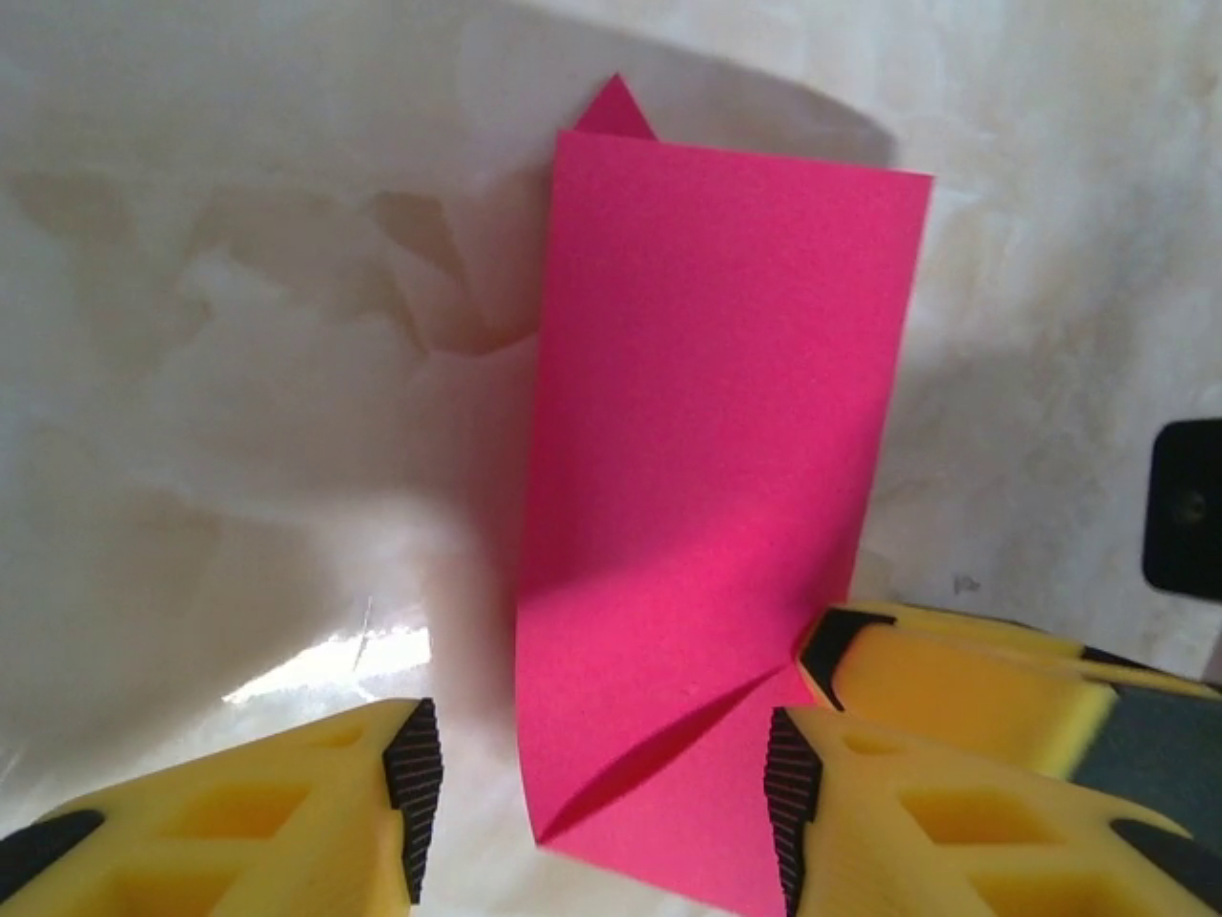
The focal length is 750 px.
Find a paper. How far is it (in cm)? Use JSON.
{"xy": [728, 287], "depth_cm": 11.5}
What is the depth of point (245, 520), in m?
0.095
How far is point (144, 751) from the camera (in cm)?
9.5
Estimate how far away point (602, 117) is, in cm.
10.6
